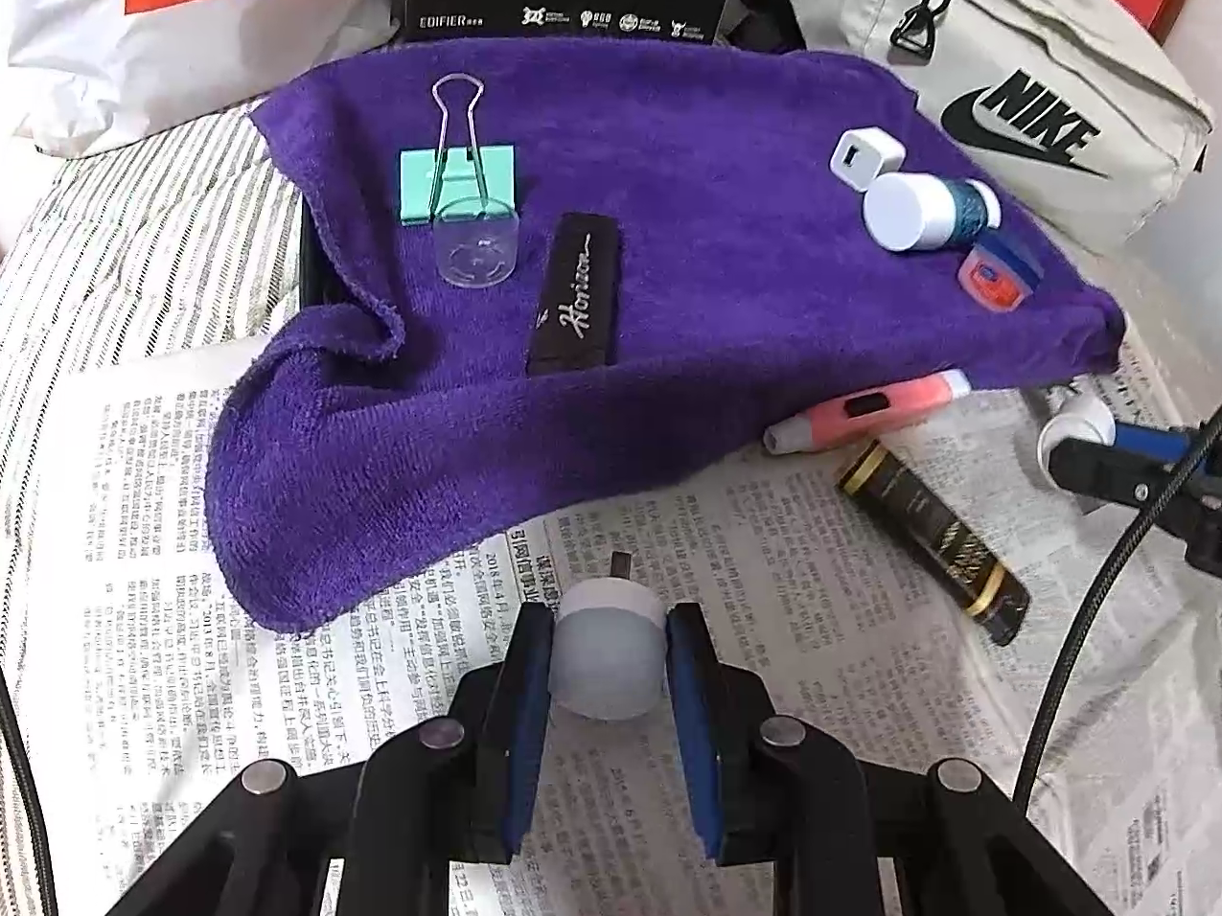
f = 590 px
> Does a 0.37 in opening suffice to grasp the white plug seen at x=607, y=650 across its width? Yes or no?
No
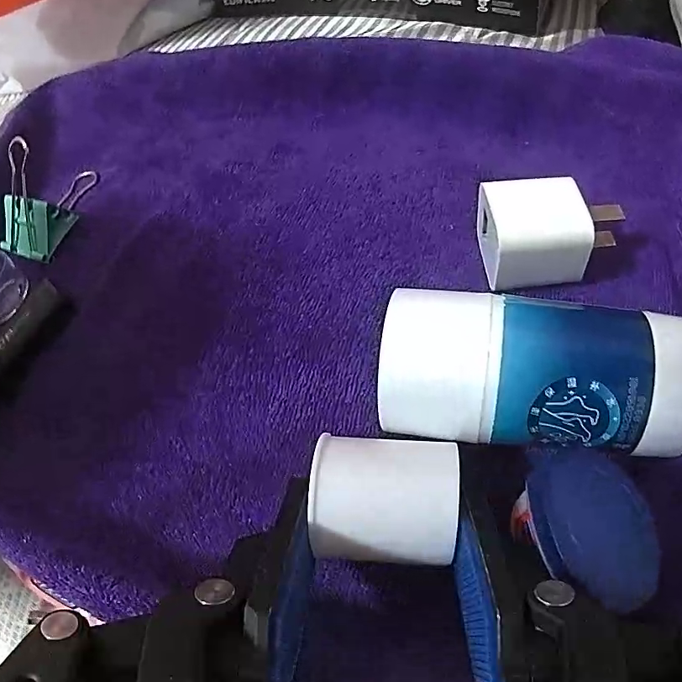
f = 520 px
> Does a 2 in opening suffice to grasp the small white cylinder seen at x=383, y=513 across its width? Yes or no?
Yes
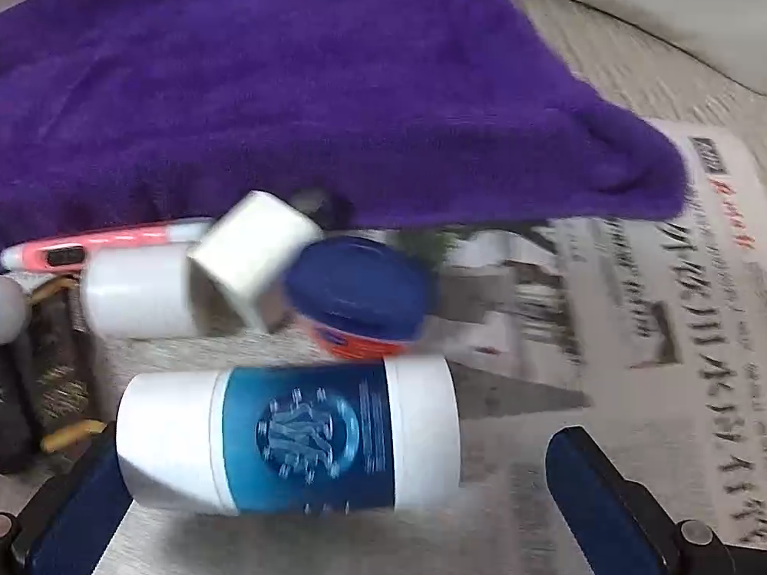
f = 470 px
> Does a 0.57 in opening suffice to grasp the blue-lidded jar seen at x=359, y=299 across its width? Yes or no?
No
